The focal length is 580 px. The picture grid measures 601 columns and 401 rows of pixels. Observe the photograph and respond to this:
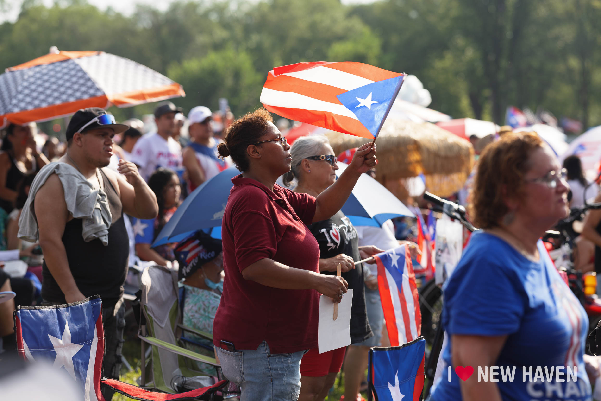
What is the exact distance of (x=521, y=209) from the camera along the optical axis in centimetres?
175

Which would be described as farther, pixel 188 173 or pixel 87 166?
pixel 188 173

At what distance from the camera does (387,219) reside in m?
4.08

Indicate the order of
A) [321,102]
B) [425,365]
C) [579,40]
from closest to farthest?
1. [321,102]
2. [425,365]
3. [579,40]

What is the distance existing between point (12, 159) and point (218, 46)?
191 ft

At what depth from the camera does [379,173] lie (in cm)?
636

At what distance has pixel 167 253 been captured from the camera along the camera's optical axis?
5.40 m

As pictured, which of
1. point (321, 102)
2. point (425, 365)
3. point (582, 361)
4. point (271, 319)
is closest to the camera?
point (582, 361)

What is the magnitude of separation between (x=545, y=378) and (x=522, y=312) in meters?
0.24

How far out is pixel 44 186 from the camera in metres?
3.24

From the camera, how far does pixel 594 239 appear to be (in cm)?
536

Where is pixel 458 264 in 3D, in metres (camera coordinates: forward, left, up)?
(1.76, -0.48, -0.20)

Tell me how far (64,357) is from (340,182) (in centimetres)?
163

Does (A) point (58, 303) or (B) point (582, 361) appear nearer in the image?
(B) point (582, 361)

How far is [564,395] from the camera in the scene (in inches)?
68.7

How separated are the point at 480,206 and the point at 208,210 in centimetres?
237

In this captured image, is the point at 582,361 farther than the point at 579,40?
No

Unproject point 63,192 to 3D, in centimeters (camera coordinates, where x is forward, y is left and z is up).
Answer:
(325, 134, 4)

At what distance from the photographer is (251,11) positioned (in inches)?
2594

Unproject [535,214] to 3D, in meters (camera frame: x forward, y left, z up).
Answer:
(1.74, -0.71, -0.04)

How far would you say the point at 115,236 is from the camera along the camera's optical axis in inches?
139

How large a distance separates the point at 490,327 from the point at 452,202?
2151 millimetres

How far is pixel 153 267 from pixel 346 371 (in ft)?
5.08
